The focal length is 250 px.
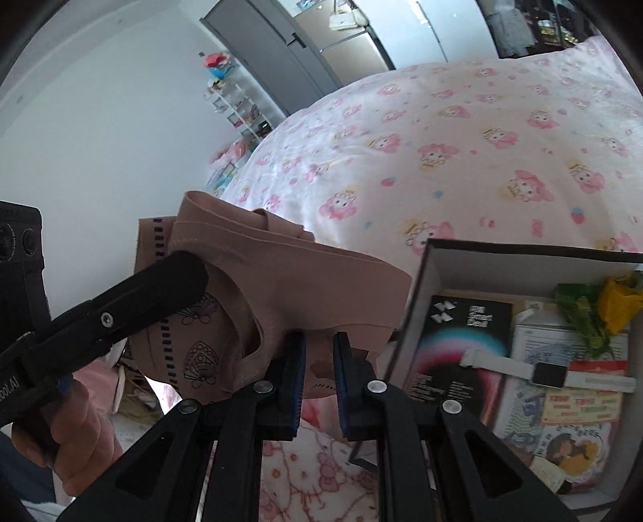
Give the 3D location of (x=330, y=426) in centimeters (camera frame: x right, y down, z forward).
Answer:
(1.6, 20.1, 28.4)

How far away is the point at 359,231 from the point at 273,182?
0.421m

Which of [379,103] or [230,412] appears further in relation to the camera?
[379,103]

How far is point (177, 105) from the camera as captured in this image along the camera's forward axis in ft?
5.292

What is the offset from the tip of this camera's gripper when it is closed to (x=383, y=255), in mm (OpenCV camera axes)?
(101, -66, 246)

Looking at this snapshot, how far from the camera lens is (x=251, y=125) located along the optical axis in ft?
6.809

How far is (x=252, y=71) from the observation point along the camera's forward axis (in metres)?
1.983

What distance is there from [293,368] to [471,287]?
0.269 m

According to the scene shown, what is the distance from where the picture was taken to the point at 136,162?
1.520m

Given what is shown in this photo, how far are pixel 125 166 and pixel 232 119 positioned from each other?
1120 mm

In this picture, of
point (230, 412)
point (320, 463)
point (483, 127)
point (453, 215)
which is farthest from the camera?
point (483, 127)

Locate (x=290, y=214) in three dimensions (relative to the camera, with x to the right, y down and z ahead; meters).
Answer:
(-0.066, -0.143, 0.572)

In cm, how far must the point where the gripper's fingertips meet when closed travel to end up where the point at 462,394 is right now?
18.0

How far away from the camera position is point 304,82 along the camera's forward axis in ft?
6.548

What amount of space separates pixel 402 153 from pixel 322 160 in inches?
9.85

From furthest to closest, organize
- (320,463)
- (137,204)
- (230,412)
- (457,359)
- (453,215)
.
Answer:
(137,204) > (453,215) > (457,359) > (320,463) > (230,412)

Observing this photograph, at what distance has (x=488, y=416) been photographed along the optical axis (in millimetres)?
169

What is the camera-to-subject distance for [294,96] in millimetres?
2197

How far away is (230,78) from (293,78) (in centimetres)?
66.9

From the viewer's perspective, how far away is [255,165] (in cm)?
91.6

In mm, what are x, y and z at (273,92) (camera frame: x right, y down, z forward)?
(-499, -2051, 2217)

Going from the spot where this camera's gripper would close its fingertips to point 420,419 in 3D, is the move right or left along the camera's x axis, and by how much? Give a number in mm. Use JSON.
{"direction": "right", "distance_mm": 31}

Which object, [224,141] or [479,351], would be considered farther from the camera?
[224,141]

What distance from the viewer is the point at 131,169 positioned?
1503 millimetres

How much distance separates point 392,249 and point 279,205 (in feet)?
1.170

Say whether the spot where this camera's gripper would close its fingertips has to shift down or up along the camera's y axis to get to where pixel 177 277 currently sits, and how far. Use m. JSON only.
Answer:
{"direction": "up", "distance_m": 0.036}

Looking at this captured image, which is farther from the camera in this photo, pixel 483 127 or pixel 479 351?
pixel 483 127
